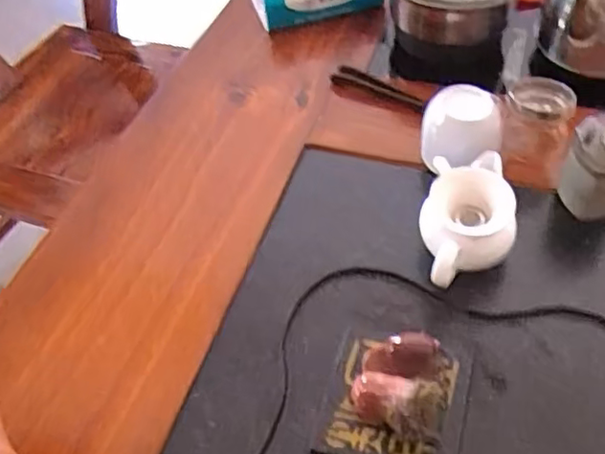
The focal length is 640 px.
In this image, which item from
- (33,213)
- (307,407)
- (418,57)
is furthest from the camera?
(33,213)

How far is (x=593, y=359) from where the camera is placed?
47.9 cm

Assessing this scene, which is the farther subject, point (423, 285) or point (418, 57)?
point (418, 57)

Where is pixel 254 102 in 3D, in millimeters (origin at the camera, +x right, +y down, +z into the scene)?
(-53, -139, 710)

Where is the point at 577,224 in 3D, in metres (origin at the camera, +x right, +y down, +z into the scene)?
(0.253, -0.001, 0.563)

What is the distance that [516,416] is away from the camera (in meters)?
0.464

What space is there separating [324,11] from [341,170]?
0.259m

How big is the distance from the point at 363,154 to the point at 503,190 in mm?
175

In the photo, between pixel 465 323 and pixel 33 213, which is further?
pixel 33 213

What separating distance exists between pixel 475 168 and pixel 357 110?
0.193 m

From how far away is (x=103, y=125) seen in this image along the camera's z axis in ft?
4.338

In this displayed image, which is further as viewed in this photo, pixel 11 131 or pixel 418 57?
pixel 11 131

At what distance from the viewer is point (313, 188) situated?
62.7 cm

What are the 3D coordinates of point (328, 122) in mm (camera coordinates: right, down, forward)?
(28, -112, 673)

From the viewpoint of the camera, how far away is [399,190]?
1.996ft

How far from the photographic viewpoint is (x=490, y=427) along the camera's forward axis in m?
0.462

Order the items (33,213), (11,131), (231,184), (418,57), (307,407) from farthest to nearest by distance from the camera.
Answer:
(11,131)
(33,213)
(418,57)
(231,184)
(307,407)

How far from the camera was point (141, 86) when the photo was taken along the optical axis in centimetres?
133.7

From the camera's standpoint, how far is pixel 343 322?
1.748ft

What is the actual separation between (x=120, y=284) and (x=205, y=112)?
0.238m

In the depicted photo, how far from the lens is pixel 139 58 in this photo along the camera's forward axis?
52.79 inches

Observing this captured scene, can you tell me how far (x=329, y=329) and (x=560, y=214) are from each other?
9.53 inches
